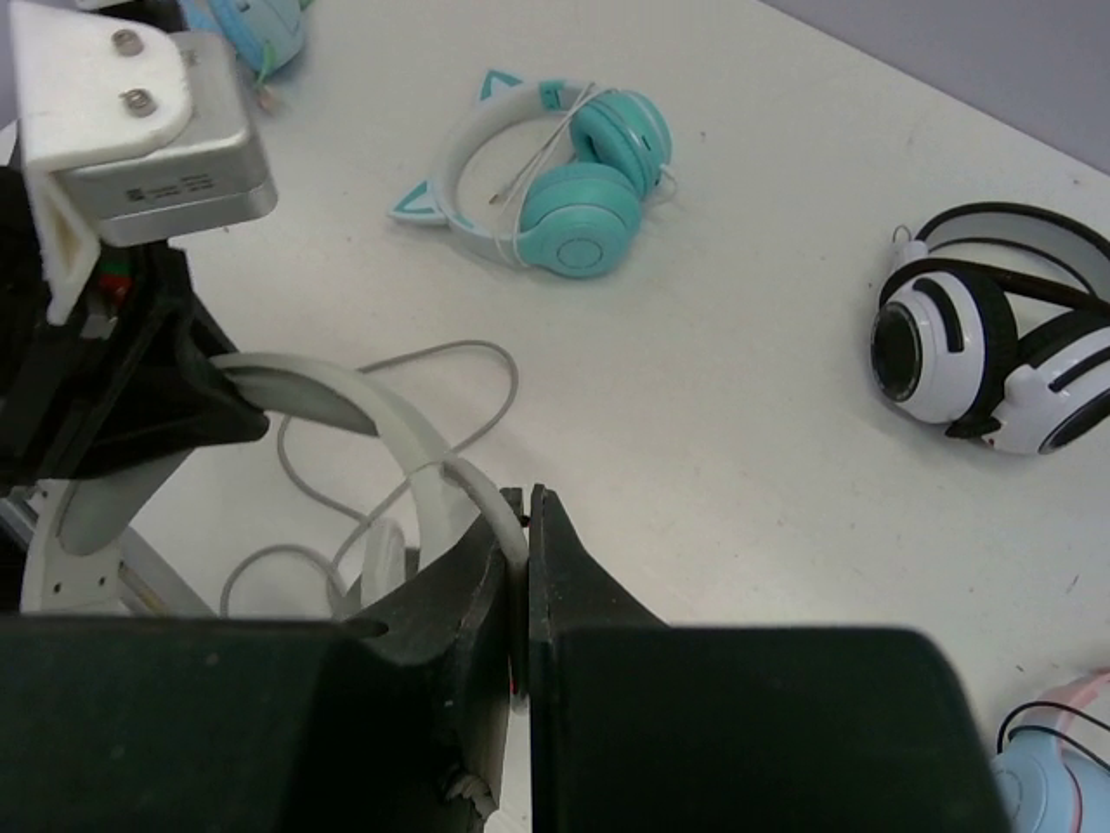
For the ear cup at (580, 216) versus the headphones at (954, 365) in the camera frame, the vertical direction is up.
The photo shows the ear cup, relative to the headphones, on the left.
